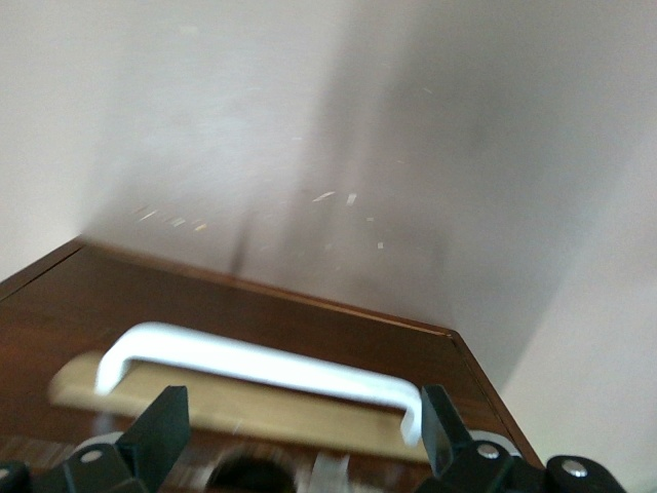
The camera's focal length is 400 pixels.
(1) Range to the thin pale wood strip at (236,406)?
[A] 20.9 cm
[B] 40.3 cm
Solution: A
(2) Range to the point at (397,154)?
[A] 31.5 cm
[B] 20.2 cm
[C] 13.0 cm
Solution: A
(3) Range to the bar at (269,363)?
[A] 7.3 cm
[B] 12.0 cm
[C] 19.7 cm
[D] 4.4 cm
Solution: C
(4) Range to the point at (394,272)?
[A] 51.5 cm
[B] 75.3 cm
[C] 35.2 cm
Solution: C
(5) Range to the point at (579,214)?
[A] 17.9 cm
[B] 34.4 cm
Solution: B
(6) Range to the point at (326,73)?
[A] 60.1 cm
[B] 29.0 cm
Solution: B
